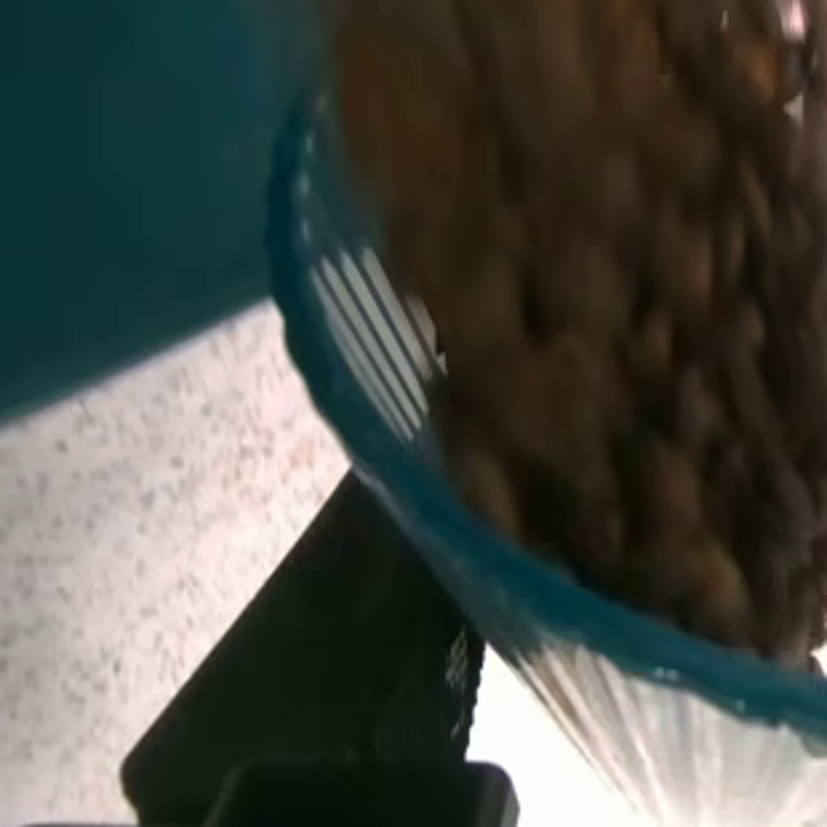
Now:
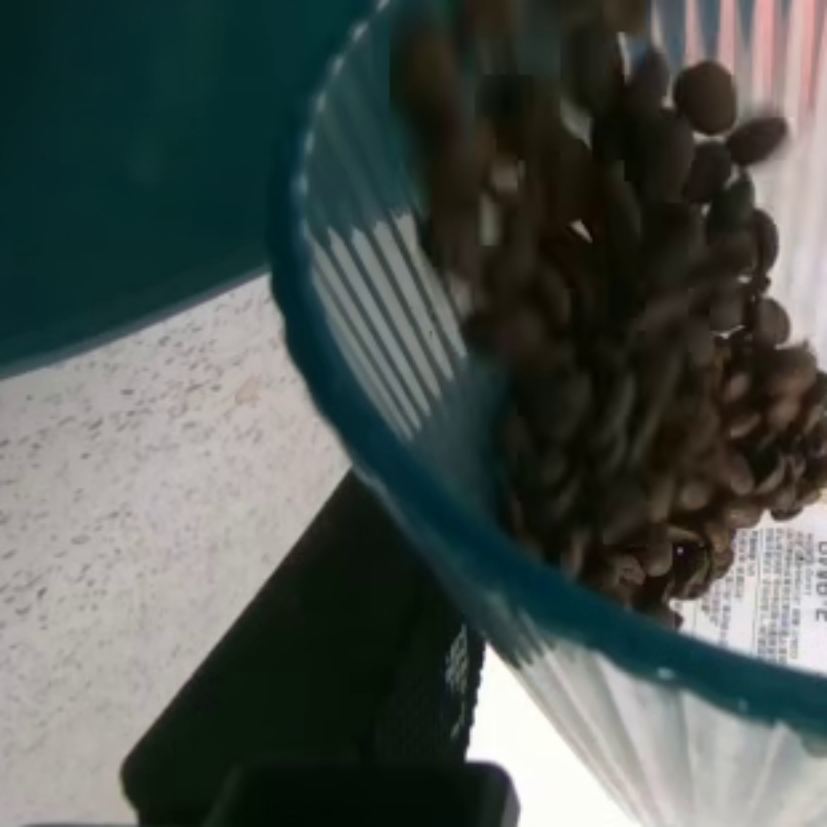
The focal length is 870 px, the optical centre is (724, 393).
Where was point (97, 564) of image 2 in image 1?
[170, 635]
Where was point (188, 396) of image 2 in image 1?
[240, 462]
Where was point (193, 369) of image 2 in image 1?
[242, 436]
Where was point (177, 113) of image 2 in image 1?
[117, 162]
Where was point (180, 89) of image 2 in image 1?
[121, 138]
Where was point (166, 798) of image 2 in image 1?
on the gripper
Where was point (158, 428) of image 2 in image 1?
[213, 496]
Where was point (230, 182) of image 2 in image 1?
[175, 230]
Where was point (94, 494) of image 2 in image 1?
[157, 567]
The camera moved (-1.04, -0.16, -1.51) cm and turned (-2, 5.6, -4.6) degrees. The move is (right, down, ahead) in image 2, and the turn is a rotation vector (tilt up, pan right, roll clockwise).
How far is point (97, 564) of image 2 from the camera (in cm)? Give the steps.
In image 1: (170, 635)
Lens distortion: too large to triangulate
Depth by eye ≈ 28.9 cm
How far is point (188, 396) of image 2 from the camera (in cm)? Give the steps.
In image 1: (240, 462)
Lens distortion: small
Corrected for the turn = (240, 462) rotated by (2, -5.6, 4.6) degrees = (120, 390)
Disparity in x = 120 - 188 = -68 px
Pixels from centre = 120 - 724 = -604 px
Depth = (focal length * move right - pixels from centre * move ahead) / disparity = (870 * (-1.04) - (-604) * (-1.51)) / (-68) = (-904.8 - 912.04) / (-68) = -1816.84 / (-68) = 26.7 cm
